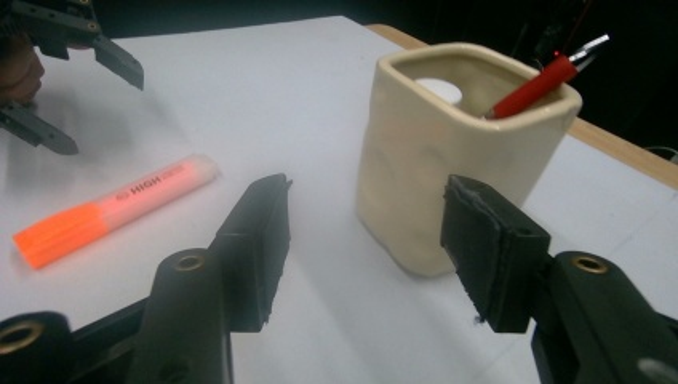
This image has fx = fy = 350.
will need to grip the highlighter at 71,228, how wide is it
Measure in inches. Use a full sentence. For the highlighter at 71,228, the width is 0.8 in.
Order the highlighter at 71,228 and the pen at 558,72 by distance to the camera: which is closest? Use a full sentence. Of the highlighter at 71,228 and the pen at 558,72, the camera is closer to the pen.
